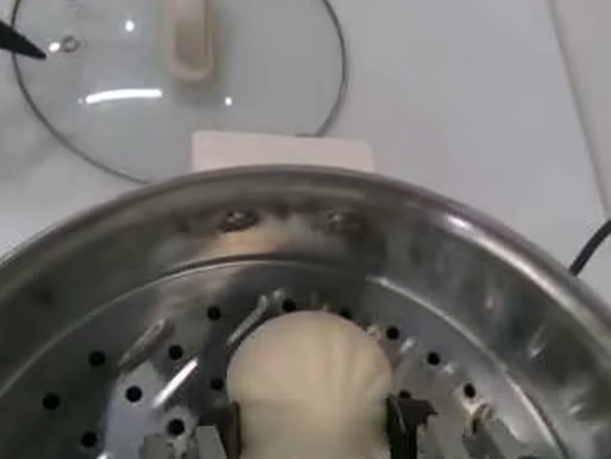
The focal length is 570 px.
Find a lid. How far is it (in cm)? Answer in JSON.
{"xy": [191, 42], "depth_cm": 42.9}
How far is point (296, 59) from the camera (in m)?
0.499
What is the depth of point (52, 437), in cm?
23.0
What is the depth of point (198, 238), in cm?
23.1
